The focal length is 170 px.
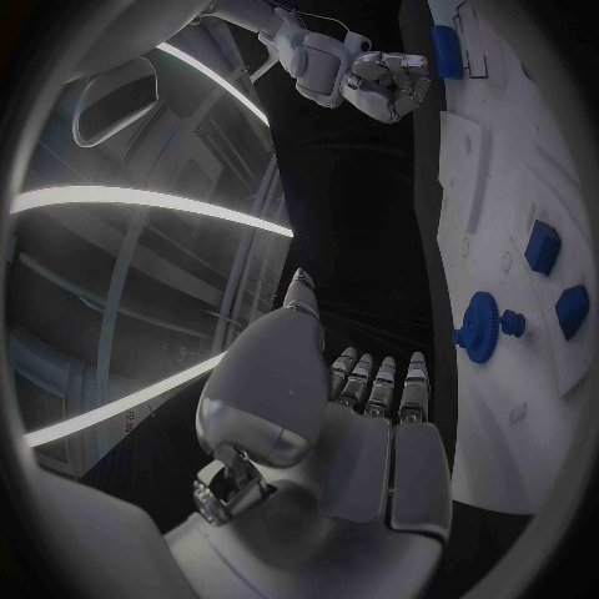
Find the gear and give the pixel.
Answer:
(481, 332)

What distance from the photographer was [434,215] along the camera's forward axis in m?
0.291

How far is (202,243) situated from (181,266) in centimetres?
36.0

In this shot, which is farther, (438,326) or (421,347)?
(421,347)

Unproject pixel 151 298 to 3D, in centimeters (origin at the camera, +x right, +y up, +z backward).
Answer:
(-175.4, 2.7, -151.3)

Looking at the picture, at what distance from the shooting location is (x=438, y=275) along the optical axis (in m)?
0.279

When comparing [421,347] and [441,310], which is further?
[421,347]

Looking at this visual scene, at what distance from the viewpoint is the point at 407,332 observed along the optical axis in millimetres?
913

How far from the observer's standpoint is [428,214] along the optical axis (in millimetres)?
340

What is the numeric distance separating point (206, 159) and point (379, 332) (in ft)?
8.267

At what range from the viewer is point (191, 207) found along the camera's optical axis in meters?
1.186

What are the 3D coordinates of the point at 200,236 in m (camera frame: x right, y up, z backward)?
(-1.292, 0.670, -1.869)

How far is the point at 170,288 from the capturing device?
1674 mm

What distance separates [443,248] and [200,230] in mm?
2335

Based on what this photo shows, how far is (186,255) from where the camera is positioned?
1.769 meters

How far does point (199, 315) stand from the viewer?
2.006 meters

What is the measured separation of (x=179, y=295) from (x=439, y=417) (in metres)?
2.361
